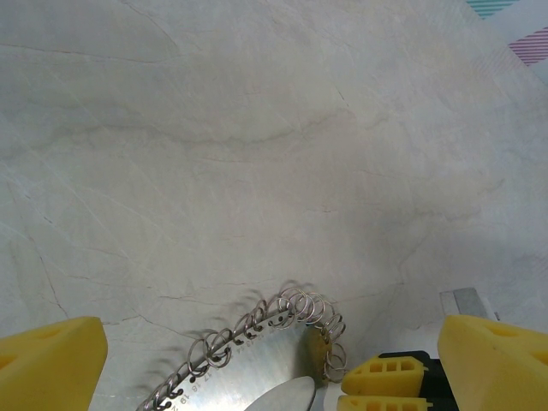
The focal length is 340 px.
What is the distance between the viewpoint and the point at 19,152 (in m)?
0.179

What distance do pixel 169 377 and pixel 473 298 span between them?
0.668 feet

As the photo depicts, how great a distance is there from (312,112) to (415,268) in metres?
0.204

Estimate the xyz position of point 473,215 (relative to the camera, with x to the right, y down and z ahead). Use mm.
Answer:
(273, 12, 447)

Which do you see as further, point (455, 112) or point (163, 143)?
point (455, 112)

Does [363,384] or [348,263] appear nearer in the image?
[363,384]

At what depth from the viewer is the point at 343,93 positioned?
32.7 centimetres

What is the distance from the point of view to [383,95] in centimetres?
36.1

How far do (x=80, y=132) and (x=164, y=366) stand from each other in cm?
15.2

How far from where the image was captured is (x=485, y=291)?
44.5 cm

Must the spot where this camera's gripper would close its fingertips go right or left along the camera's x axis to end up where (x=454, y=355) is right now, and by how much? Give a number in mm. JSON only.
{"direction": "right", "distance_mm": 48}

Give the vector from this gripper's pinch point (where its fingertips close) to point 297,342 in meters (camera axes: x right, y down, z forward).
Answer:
(0.022, 0.074, 0.175)

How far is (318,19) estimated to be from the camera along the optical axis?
0.317 m

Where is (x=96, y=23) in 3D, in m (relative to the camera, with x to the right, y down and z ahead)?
(-0.107, -0.114, 0.207)

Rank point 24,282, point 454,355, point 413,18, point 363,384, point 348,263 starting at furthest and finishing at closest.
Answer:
point 413,18 → point 348,263 → point 363,384 → point 24,282 → point 454,355

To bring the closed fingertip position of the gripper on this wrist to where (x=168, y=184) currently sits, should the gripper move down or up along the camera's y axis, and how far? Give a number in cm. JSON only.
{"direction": "up", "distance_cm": 5.0}

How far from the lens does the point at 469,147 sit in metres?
0.458

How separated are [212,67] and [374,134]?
0.182 meters

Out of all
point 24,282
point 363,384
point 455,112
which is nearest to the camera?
point 24,282

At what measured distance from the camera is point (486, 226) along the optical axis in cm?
46.6

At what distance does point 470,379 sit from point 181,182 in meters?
0.192

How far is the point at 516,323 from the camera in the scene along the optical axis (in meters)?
0.488

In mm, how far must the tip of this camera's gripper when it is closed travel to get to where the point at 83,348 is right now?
48

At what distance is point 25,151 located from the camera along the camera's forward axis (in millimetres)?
180

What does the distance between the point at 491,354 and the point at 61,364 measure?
9.6 cm

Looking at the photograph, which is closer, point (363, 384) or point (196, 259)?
point (196, 259)

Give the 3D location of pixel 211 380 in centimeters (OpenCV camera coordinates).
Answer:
(-3.9, 11.7, 22.5)
